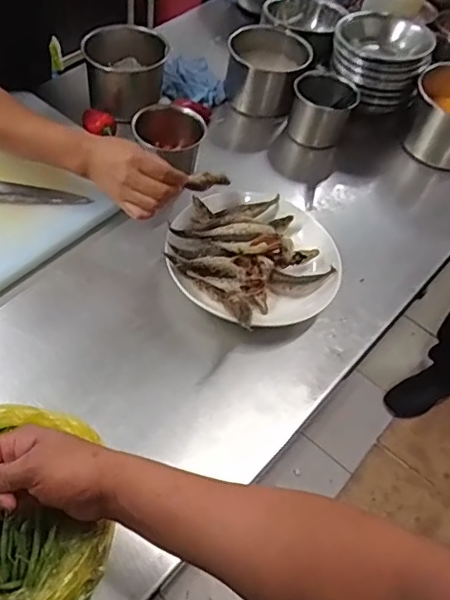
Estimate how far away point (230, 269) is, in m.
0.804
